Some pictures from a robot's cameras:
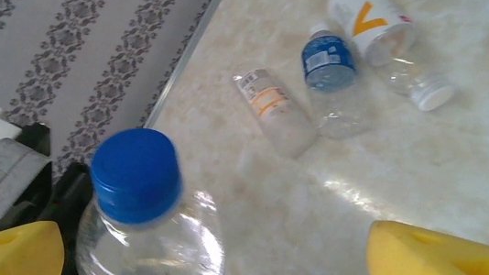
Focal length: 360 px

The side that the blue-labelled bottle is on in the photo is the right.
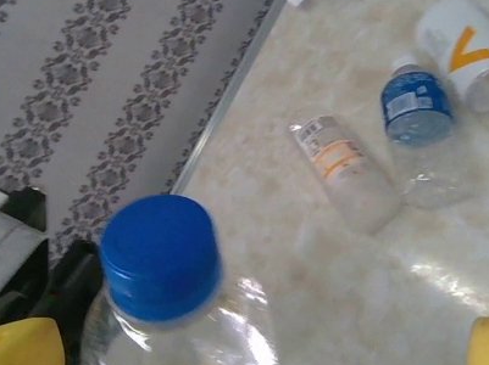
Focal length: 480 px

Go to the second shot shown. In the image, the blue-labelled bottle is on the right.
